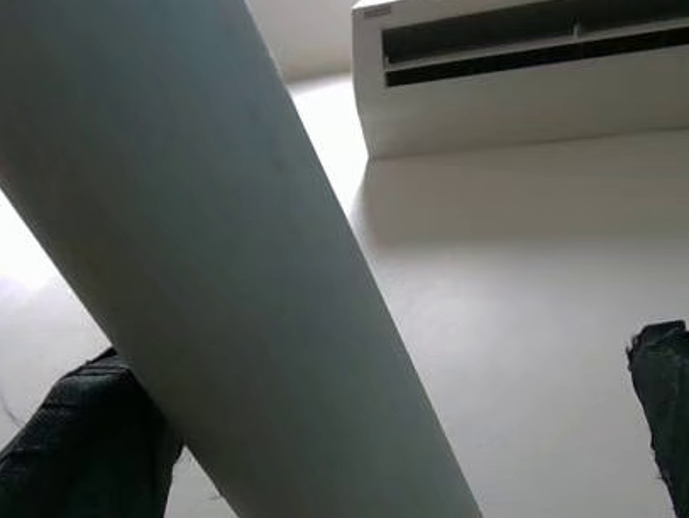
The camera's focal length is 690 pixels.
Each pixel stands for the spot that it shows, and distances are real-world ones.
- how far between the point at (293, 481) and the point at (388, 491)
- 1.2 cm.
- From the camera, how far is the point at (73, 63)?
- 6.6 cm.
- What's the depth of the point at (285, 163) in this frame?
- 7.4 cm.
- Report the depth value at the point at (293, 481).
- 7.7 cm.
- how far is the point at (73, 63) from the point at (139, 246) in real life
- 1.9 cm.
